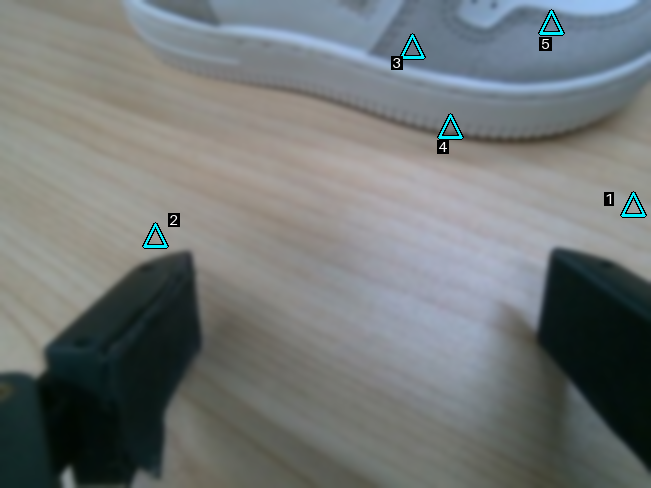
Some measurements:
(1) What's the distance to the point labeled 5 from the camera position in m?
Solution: Somewhere near 0.109 metres.
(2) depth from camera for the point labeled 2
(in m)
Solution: The camera is 0.119 metres from the point labeled 2.
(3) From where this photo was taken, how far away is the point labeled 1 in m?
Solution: Roughly 0.124 metres from the viewpoint.
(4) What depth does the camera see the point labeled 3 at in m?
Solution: It's roughly 0.116 metres from the lens.
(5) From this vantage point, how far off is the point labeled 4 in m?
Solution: It's roughly 0.130 metres from the lens.
